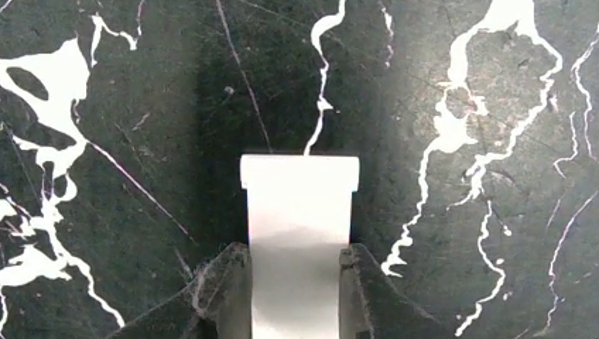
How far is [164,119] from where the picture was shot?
0.454ft

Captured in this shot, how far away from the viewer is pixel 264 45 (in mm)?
130

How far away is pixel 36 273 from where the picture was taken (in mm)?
159

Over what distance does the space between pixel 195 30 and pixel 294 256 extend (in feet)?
0.191

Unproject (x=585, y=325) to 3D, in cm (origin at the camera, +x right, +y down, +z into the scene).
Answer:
(7.5, 4.1, 15.6)

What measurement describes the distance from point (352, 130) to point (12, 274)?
96 millimetres

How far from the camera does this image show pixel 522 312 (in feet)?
0.511

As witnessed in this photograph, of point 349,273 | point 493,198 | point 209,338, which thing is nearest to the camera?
point 209,338

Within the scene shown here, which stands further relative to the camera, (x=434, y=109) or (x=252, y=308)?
(x=252, y=308)

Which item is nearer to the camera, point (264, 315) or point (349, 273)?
point (349, 273)

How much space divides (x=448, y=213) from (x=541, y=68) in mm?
39

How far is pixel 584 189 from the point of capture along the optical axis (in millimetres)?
140

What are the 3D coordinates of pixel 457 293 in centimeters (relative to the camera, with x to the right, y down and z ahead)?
(4.0, 3.2, 15.4)

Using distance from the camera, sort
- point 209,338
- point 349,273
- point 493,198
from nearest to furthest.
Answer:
point 209,338 → point 349,273 → point 493,198

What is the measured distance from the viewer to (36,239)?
0.154m

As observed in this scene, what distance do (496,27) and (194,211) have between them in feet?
0.263

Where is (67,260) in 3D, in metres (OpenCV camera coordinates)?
(-0.059, 0.023, 0.156)

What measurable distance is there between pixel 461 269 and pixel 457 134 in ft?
0.119

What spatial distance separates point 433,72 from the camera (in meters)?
0.130

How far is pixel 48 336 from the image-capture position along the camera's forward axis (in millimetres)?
168

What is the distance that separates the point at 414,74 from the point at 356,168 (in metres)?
0.025

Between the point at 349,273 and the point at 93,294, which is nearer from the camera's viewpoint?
the point at 349,273

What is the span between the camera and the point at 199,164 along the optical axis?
0.468ft
